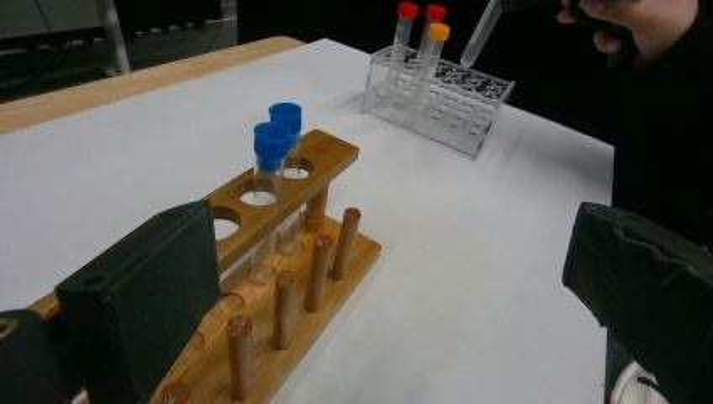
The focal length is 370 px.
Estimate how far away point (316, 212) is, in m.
0.256
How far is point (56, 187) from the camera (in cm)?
28.1
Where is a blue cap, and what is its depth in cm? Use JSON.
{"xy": [273, 138], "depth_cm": 17.1}
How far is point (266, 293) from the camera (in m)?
0.223
